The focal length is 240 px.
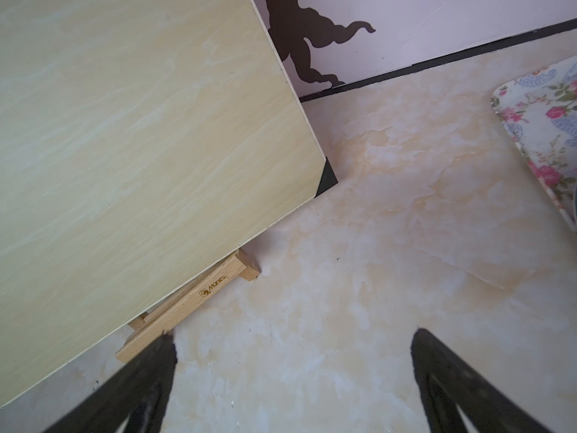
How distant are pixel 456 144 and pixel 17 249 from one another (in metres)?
0.439

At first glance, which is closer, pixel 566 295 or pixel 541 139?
pixel 566 295

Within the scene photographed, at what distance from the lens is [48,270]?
23.0 centimetres

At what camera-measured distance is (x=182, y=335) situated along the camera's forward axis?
34.1 cm

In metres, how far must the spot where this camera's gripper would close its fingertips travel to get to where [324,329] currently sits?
0.168

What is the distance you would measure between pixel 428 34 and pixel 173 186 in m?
0.388

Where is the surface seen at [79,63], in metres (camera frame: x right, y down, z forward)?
(-0.156, -0.106, 0.180)

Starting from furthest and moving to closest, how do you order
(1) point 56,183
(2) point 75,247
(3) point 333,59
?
(3) point 333,59, (2) point 75,247, (1) point 56,183

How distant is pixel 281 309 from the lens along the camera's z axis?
0.924ft

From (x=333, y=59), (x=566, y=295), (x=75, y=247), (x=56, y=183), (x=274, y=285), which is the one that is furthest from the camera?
(x=333, y=59)

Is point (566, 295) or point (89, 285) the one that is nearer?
point (566, 295)

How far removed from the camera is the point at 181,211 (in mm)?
238

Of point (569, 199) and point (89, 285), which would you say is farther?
point (89, 285)

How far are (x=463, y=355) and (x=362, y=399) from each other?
0.291 ft

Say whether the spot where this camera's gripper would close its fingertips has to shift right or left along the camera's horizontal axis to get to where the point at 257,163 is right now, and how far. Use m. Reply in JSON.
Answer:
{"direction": "left", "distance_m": 0.033}

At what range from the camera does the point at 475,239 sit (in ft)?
0.719

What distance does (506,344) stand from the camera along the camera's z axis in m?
0.183

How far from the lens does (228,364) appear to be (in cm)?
28.6

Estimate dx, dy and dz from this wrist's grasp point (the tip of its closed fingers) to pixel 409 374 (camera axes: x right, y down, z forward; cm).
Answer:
(9.8, 7.5, 10.6)

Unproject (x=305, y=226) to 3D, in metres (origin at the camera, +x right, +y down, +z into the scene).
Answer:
(0.022, 0.011, 0.313)

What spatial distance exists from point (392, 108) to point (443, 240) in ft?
0.617

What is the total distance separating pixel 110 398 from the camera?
67 mm

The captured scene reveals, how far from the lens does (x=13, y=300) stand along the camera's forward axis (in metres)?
0.233

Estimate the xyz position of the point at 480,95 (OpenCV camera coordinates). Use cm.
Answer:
(22.4, -13.1, 27.3)

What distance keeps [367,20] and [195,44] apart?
0.917 feet

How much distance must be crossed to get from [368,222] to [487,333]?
134 millimetres

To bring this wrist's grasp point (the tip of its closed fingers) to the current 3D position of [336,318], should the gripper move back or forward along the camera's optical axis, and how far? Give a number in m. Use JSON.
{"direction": "forward", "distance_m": 0.152}
